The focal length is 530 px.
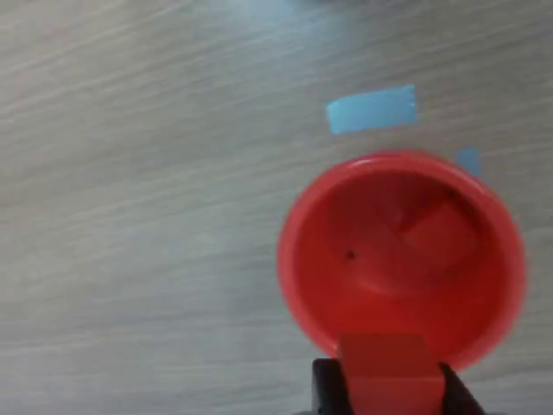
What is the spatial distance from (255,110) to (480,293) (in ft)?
0.47

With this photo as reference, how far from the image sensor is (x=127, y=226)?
320 millimetres

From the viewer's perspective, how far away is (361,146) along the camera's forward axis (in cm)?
27.3

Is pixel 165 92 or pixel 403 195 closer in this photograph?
pixel 403 195

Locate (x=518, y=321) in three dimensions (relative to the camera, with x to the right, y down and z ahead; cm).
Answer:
(12.6, 5.8, 27.7)

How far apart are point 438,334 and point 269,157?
0.405 ft

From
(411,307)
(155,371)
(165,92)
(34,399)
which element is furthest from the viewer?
(34,399)

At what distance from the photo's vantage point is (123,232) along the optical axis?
321mm

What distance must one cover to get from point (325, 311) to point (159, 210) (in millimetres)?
122

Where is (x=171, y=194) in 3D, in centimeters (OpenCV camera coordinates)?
(-6.0, -0.9, 30.6)

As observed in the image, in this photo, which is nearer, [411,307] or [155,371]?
[411,307]

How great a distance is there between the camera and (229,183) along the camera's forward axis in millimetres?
296

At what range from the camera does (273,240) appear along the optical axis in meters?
0.30

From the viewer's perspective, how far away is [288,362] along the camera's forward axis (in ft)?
1.04

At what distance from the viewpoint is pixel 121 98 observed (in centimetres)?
29.8

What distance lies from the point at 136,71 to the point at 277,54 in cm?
8.0

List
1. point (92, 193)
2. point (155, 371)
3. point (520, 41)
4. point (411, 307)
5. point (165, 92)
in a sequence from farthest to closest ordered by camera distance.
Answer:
point (155, 371)
point (92, 193)
point (165, 92)
point (411, 307)
point (520, 41)

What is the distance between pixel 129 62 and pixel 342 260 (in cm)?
15.9

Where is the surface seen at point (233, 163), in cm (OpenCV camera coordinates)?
(-2.3, -2.5, 29.2)

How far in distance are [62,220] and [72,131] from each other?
0.06 metres

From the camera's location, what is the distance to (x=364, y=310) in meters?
0.27

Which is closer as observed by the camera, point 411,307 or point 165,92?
point 411,307

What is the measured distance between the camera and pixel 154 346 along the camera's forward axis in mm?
338
